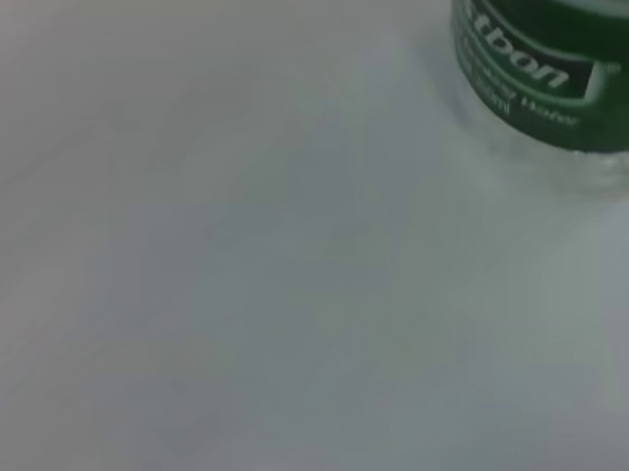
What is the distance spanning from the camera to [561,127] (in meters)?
0.177

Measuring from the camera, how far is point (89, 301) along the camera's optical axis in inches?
8.73

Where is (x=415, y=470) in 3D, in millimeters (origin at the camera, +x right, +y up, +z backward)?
(21, -49, -201)

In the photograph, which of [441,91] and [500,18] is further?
[441,91]

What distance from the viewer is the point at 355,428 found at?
205 millimetres

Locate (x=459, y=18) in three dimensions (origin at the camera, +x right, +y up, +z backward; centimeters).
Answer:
(2.7, 4.0, -18.0)

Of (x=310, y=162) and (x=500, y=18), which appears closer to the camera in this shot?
(x=500, y=18)

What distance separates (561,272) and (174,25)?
0.108 meters

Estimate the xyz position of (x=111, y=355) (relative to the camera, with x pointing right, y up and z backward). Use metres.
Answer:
(-0.044, -0.026, -0.218)

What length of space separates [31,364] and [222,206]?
5.4cm

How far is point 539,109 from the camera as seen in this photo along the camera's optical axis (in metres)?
0.175

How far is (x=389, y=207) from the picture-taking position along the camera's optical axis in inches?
8.60

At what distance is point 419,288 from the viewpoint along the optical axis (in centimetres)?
21.2

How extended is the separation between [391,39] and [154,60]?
0.056 m

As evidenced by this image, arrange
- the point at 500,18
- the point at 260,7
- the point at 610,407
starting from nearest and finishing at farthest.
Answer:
the point at 500,18, the point at 610,407, the point at 260,7

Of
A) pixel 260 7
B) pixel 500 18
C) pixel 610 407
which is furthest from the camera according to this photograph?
pixel 260 7

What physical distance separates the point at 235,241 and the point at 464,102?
0.061m

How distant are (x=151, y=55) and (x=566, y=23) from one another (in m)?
0.119

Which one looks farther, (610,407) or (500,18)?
(610,407)

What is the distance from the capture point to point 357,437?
20.4cm

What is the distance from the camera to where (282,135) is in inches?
8.94

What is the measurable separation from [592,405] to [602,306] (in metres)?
0.021

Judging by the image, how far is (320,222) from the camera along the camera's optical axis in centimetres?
22.0
